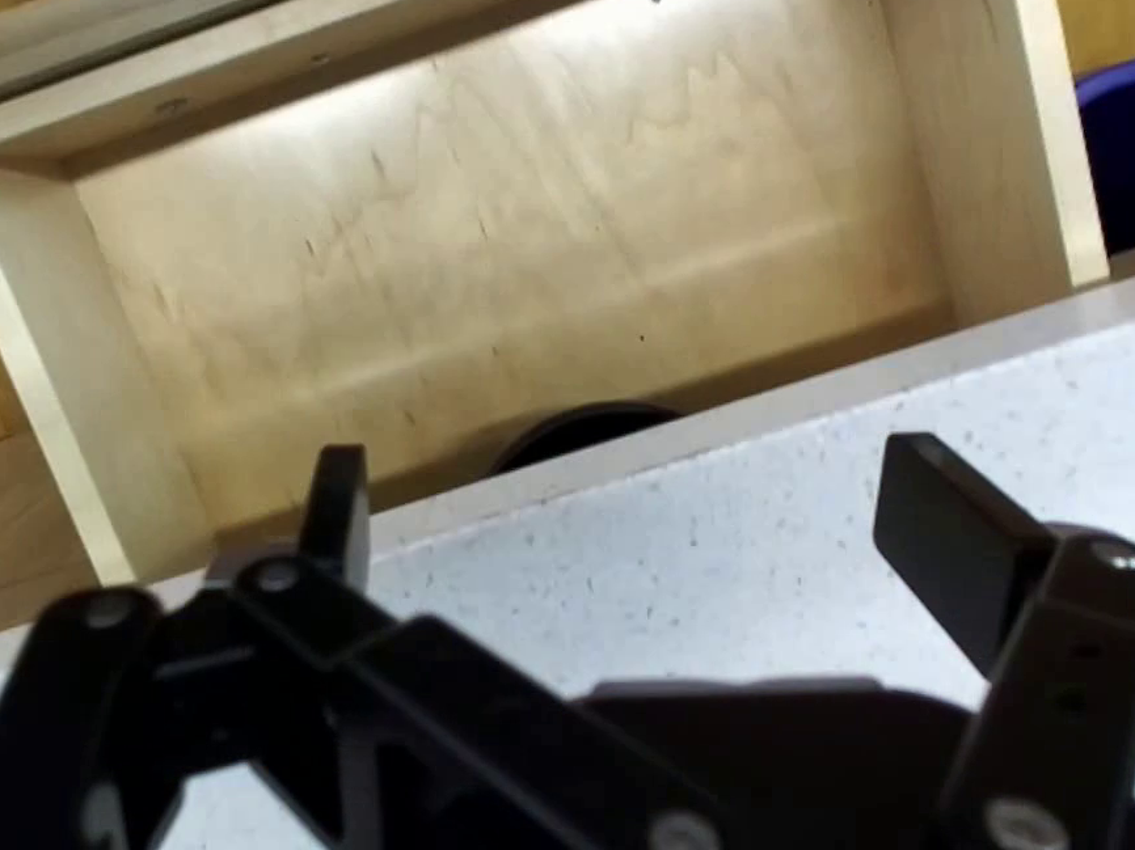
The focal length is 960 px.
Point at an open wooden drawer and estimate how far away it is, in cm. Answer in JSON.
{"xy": [515, 208], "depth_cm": 40.8}
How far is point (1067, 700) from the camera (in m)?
0.087
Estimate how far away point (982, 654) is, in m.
0.131
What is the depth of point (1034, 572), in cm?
12.3
